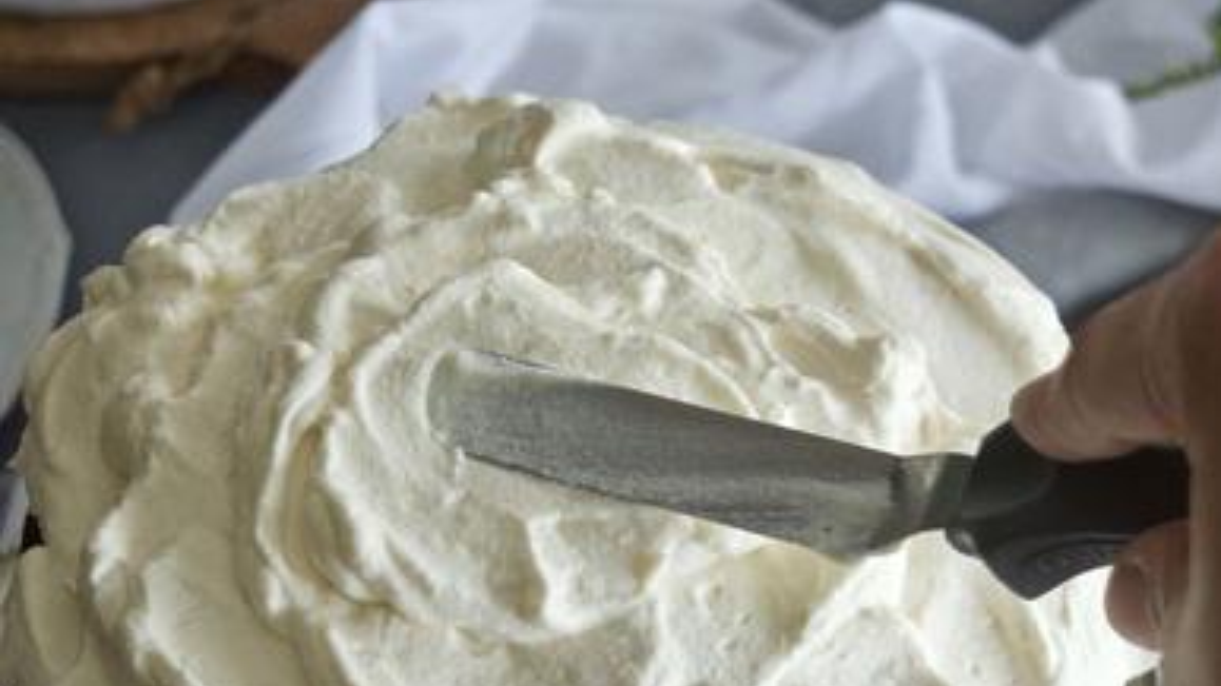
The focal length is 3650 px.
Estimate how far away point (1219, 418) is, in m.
0.54
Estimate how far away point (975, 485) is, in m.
0.60
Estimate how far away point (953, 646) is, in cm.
62.6
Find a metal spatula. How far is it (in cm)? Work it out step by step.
Position in the image: (808, 475)
Opposite edges: (428, 406), (1181, 513)
Span in pixels = √((1181 − 428)² + (513 − 406)²) = 761 px
Real span ≈ 12.5 cm
Depth = focal length × real span ÷ span in pixels = 3650 × 12.5 ÷ 761 = 60.0 cm
